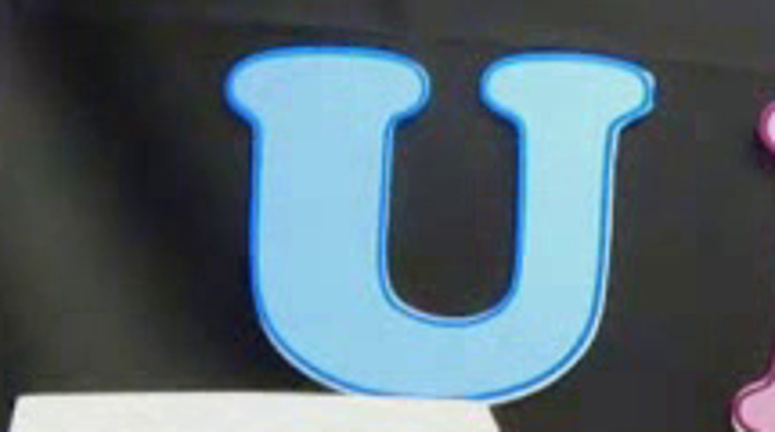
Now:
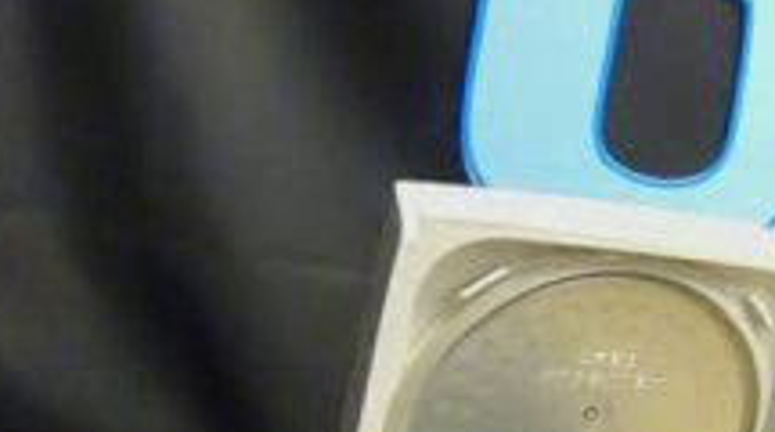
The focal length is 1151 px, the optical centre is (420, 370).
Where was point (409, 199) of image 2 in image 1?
[23, 410]
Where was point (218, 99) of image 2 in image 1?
[23, 272]
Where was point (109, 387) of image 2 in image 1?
out of view
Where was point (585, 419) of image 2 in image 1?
out of view
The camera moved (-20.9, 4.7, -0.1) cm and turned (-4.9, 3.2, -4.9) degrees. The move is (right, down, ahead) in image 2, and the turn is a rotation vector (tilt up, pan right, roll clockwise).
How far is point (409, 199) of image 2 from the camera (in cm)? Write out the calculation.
Same point in image 1: (23, 410)
Lens distortion: too large to triangulate
Depth by eye ≈ 50.6 cm
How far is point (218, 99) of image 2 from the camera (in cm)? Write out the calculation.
Same point in image 1: (23, 272)
Lens distortion: too large to triangulate
Depth by eye ≈ 89.3 cm
